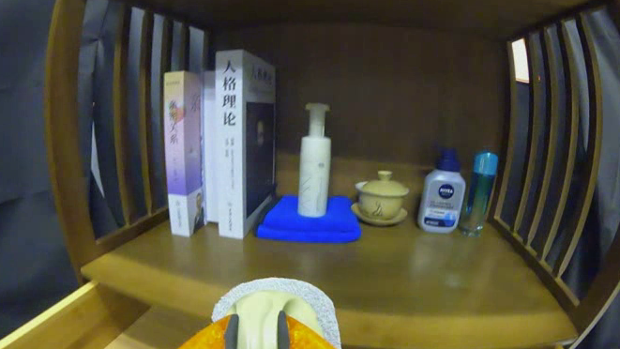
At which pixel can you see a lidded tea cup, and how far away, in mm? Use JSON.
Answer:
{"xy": [381, 198], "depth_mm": 426}

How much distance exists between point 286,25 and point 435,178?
38.7 cm

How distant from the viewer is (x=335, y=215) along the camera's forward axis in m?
0.418

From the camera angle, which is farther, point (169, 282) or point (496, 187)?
point (496, 187)

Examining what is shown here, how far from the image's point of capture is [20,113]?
52.8cm

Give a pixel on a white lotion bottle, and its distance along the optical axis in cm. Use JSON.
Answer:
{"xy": [441, 195], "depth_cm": 41.4}

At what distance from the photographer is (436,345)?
0.190 metres

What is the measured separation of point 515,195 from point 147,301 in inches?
20.27

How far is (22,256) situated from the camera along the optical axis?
0.524 metres

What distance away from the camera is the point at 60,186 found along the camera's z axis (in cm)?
23.2

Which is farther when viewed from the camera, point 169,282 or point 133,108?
point 133,108

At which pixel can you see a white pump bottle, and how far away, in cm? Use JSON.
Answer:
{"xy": [315, 162], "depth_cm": 42.4}

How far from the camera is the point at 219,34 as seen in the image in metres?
0.514

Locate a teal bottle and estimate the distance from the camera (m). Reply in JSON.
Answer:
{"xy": [479, 189], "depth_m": 0.404}

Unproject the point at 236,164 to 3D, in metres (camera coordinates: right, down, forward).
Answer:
(-0.087, -0.014, 0.360)

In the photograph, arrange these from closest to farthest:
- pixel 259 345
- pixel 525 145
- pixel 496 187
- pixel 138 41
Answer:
pixel 259 345 → pixel 138 41 → pixel 525 145 → pixel 496 187

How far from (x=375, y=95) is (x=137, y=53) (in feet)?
1.235

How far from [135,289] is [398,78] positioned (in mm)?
507

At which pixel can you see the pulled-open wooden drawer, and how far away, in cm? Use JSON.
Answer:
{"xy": [61, 329], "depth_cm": 19.3}

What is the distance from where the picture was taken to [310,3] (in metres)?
0.392

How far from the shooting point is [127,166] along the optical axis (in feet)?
1.089

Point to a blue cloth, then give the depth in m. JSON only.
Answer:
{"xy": [310, 222], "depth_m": 0.388}

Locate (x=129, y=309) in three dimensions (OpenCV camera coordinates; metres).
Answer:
(-0.221, 0.192, 0.301)
